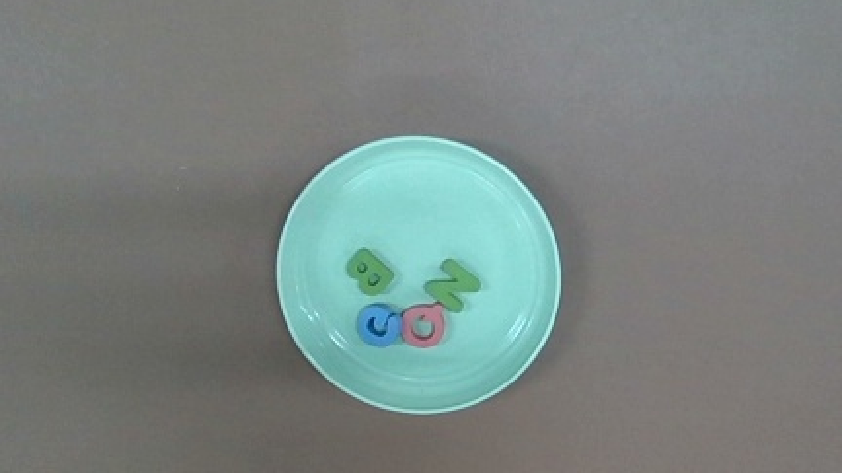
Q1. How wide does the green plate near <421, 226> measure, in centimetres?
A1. Somewhere near 19.8 cm.

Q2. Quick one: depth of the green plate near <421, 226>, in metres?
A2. 0.534 m.

